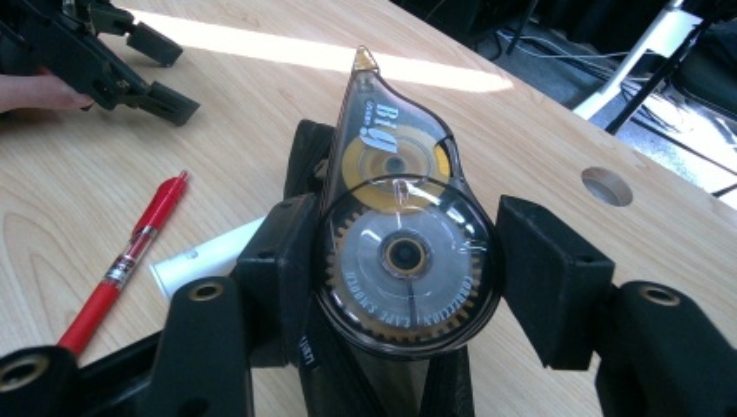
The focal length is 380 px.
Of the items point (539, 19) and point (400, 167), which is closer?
point (400, 167)

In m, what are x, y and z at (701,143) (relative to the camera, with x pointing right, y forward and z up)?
(1.386, 1.559, 0.269)

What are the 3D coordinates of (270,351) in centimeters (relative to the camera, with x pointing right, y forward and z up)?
(-1.9, 7.5, -2.9)

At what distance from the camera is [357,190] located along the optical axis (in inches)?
3.70

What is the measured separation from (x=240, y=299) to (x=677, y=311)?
74 millimetres

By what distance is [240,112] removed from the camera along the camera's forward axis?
336 mm

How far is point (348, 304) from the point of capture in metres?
0.09

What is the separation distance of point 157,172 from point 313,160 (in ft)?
0.46

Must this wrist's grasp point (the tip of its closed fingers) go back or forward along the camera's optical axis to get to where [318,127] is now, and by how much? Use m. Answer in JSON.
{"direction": "forward", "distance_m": 0.129}

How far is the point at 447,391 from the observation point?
153 millimetres

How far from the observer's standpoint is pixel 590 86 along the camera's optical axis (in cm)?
171.2

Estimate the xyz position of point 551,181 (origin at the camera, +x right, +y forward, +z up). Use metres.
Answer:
(0.171, 0.350, 0.024)

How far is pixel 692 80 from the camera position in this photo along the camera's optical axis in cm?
99.0

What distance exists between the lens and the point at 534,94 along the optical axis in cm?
43.7

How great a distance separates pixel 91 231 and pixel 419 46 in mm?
388

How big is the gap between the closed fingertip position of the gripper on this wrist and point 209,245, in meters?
0.16

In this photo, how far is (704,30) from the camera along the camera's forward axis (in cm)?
106.0

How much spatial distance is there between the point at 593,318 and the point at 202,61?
0.40 metres

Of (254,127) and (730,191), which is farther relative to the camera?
(730,191)

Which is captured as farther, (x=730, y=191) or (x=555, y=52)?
(x=555, y=52)

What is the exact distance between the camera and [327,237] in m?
0.09

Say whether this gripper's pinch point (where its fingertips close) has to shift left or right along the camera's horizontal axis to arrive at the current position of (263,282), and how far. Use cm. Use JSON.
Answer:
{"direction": "left", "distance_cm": 2.8}

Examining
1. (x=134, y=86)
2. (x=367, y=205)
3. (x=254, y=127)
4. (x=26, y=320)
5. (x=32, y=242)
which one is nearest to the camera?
(x=367, y=205)

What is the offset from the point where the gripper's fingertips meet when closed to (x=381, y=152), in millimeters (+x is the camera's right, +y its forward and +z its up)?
(-5, 3, 24)

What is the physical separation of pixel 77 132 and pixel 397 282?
317mm

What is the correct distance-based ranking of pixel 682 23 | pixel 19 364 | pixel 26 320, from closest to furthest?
pixel 19 364
pixel 26 320
pixel 682 23

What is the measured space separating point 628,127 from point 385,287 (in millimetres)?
1839
